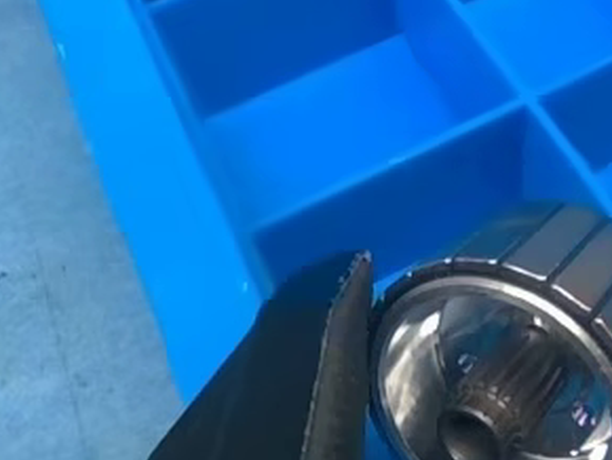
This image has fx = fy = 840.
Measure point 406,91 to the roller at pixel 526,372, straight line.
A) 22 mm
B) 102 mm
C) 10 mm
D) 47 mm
B) 102 mm
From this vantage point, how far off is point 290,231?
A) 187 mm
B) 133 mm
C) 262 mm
B) 133 mm
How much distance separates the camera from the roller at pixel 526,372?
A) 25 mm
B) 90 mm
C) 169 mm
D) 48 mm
B) 90 mm
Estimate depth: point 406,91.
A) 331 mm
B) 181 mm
B) 181 mm
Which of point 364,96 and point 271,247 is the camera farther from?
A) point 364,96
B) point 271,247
A) point 364,96
